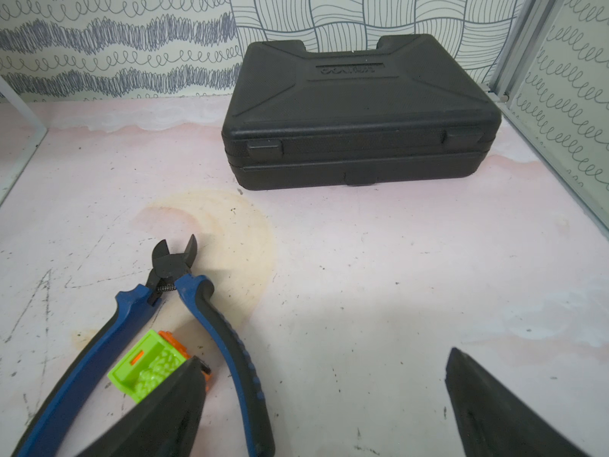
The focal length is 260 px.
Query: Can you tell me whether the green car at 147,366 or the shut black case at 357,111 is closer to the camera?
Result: The green car is closer to the camera.
